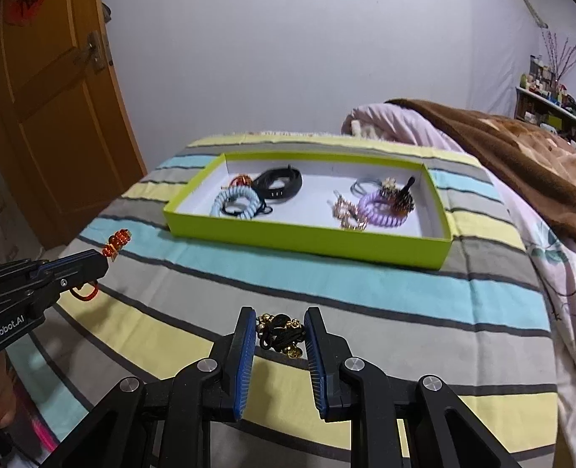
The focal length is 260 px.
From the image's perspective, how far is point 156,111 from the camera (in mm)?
1104

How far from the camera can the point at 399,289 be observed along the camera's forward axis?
188 mm

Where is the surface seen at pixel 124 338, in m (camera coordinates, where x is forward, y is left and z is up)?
(0.170, 0.136, -0.085)

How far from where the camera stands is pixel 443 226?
0.667 feet

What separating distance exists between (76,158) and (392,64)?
1.675m

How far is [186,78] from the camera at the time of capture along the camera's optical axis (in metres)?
1.034

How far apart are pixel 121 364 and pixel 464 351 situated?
0.844 ft

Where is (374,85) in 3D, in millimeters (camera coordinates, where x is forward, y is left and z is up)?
(1202, -479, 822)

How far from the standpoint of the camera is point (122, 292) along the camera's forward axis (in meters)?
0.209

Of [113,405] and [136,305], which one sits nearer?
[113,405]

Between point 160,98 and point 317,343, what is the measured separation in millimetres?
1387

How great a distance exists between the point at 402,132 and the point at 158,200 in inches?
21.72

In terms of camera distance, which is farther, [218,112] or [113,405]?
[218,112]

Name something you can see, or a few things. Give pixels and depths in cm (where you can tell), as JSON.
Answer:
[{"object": "striped cover", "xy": [363, 288], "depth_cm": 19.3}, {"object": "purple coil tie", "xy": [384, 215]}, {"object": "black band", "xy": [280, 183]}, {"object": "brown blanket", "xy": [523, 154]}, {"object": "light blue coil tie", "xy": [237, 204]}, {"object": "orange door", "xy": [48, 108]}]

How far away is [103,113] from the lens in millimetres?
763

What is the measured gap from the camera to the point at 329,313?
180 millimetres

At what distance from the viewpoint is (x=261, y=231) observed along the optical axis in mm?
223

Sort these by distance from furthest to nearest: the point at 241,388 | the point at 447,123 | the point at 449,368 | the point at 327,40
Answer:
1. the point at 327,40
2. the point at 447,123
3. the point at 449,368
4. the point at 241,388
